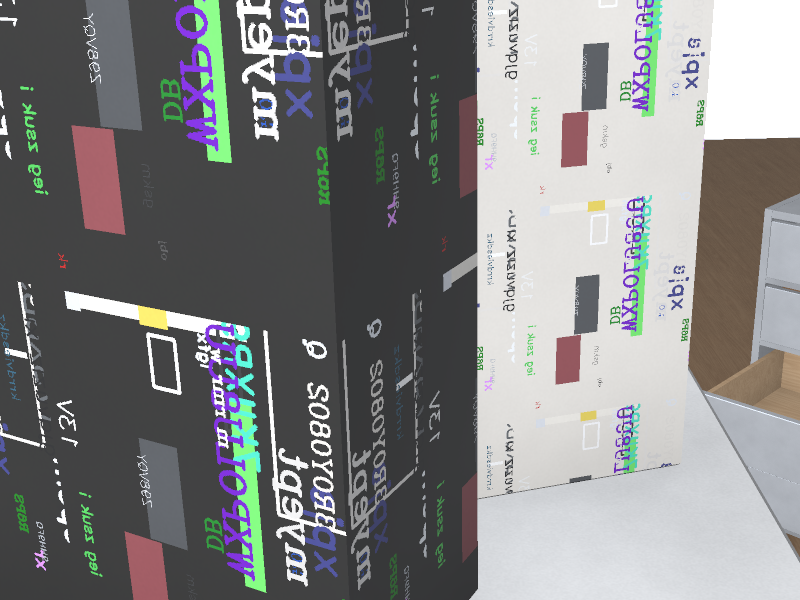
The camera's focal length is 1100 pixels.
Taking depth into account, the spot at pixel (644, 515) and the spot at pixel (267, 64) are 17.4 centimetres apart.
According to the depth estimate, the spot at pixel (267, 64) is 17.7 centimetres from the camera.
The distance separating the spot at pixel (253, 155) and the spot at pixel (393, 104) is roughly 2.7 centimetres.
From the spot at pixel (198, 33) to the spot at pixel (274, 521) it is 9.1 centimetres.
